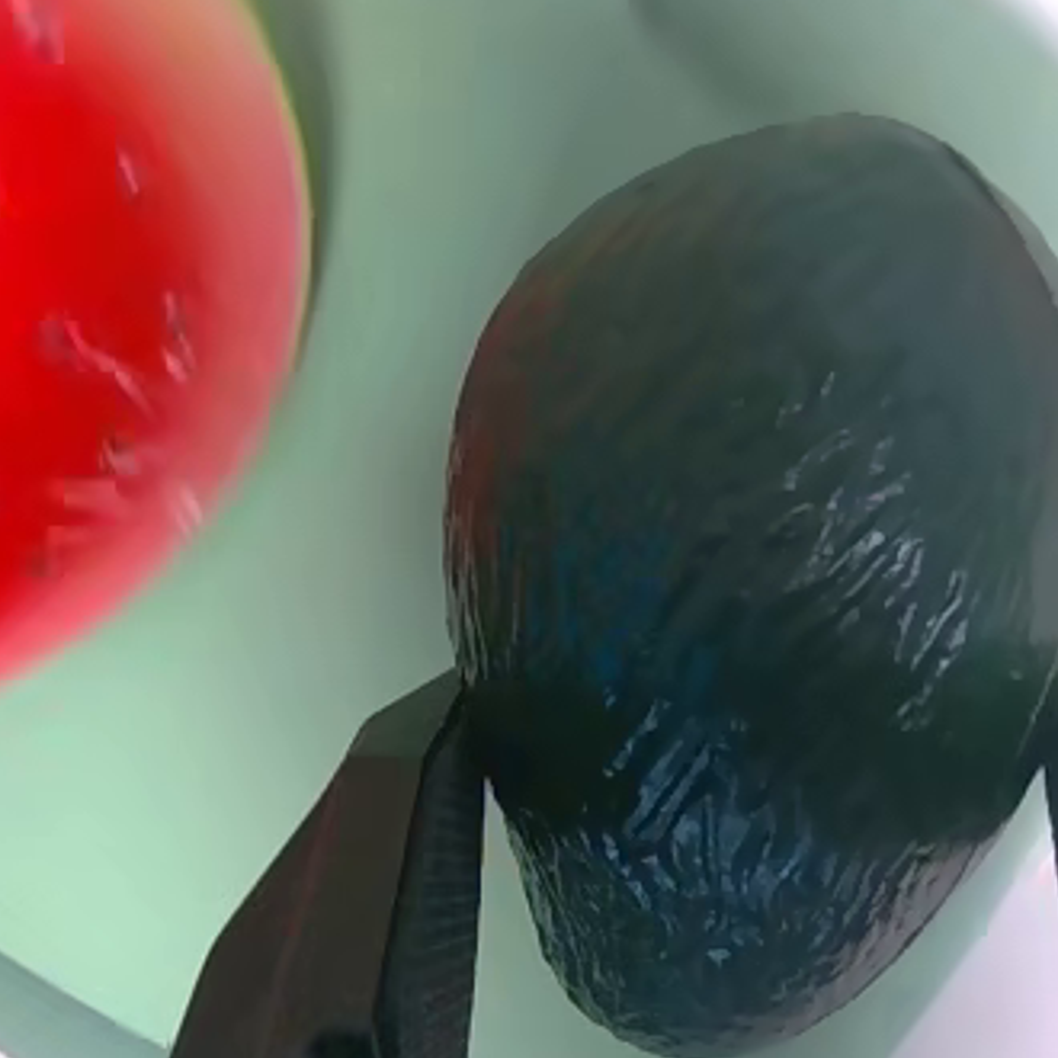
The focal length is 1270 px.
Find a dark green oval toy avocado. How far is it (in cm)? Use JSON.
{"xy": [780, 569], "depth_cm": 9.6}
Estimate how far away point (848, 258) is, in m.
0.10
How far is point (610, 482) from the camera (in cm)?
9.8
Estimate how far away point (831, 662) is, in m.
0.10
